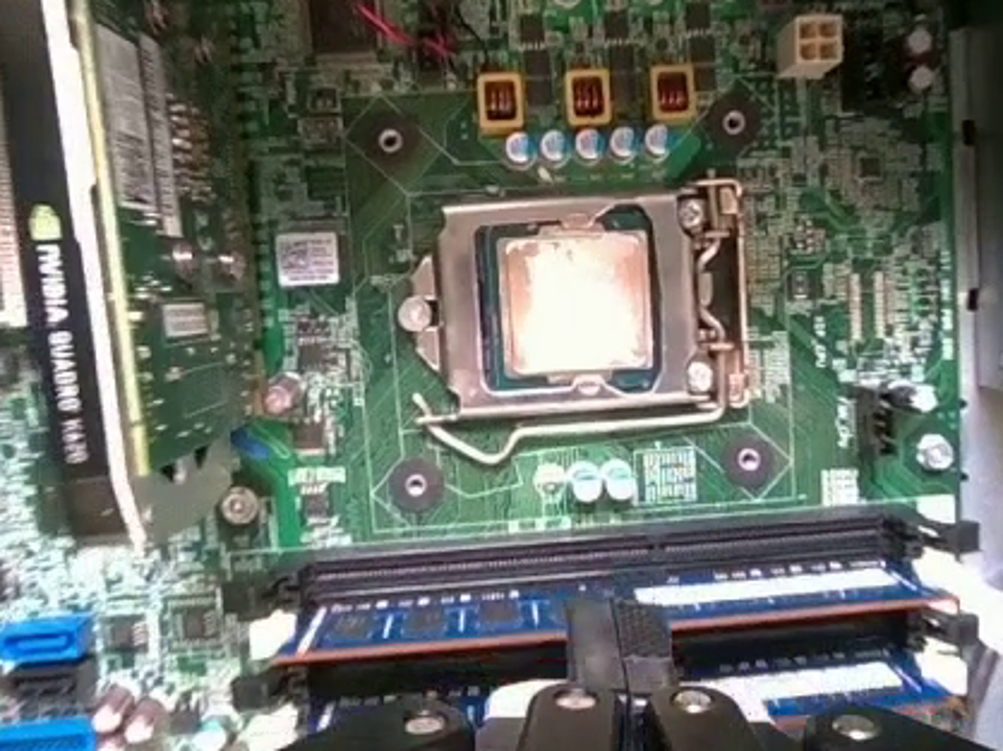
[INFO] length of the CPU socket seen at [550, 308] (centimetres): 7.3
[INFO] the CPU socket seen at [550, 308] measured width (centimetres): 5.1
